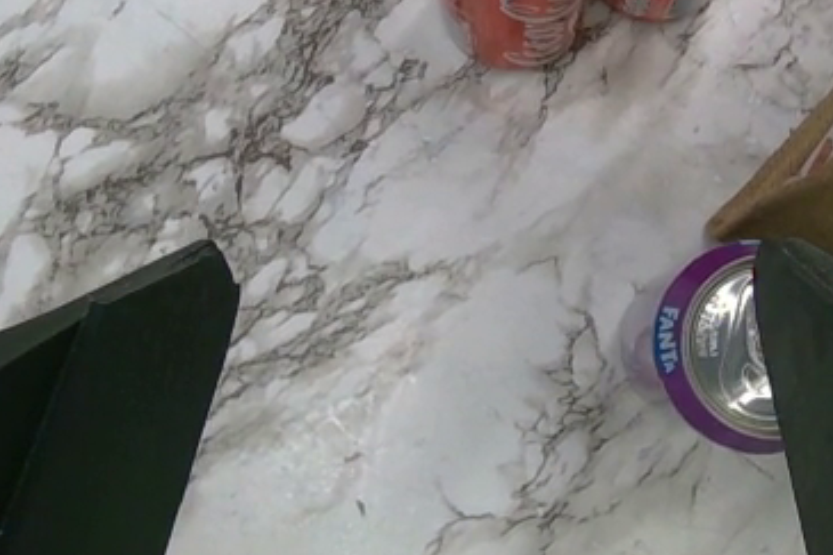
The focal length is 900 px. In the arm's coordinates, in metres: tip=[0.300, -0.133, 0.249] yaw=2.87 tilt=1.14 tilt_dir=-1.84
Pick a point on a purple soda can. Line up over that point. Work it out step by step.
Purple soda can: at (692, 341)
Going straight down, the gripper lands at: (515, 337)
Offset right in the image ≈ 0.054 m
Offset up in the image ≈ -0.008 m
Image right, in the arm's axes = (cos(yaw), sin(yaw)) = (cos(2.87), sin(2.87)) = (-0.963, 0.268)
Image up, in the arm's axes = (-sin(yaw), cos(yaw)) = (-0.268, -0.963)
Move = offset right × image right + offset up × image up = 0.054 × (-0.963, 0.268) + (-0.008) × (-0.268, -0.963) = (-0.050, 0.022) m
Target = tip + move = (0.300, -0.133) + (-0.050, 0.022) = (0.250, -0.111) m
Distance to move = √((-0.050)² + 0.022²) = 0.055 m
Already lined up (within 0.02 m)? 0.055 ≥ 0.02, so no
